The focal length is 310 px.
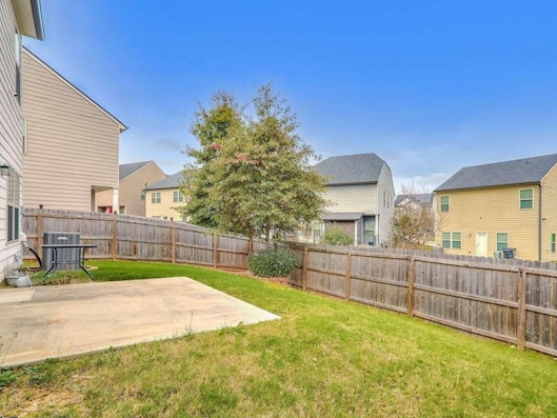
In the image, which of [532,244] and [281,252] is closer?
[281,252]

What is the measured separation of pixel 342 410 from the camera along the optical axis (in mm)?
2370

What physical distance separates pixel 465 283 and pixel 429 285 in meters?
0.77

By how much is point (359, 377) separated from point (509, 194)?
20.3 meters

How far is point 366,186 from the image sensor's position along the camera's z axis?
22283 millimetres

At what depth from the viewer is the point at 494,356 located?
414 cm

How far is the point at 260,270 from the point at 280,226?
60.8 inches

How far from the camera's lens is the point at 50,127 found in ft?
38.4

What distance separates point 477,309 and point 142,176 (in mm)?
31536

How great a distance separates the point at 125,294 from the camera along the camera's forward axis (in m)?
5.33

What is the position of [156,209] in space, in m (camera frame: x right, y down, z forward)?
(-11.85, 0.00, 30.36)

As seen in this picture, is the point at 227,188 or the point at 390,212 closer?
the point at 227,188

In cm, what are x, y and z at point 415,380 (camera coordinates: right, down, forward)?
(134, 168, 295)

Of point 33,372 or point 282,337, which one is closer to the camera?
point 33,372

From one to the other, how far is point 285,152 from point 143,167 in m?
26.0

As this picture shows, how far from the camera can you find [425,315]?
262 inches

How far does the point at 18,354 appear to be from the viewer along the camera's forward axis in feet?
9.25

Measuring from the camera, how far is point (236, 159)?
936 centimetres

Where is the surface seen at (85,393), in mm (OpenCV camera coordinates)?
(-1426, 1366, 2304)

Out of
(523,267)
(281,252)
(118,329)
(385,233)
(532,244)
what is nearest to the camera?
(118,329)

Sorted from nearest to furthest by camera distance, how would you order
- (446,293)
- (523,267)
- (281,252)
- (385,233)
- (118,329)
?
1. (118,329)
2. (523,267)
3. (446,293)
4. (281,252)
5. (385,233)

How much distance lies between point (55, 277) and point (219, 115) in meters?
12.5

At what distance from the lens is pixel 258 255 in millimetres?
9781
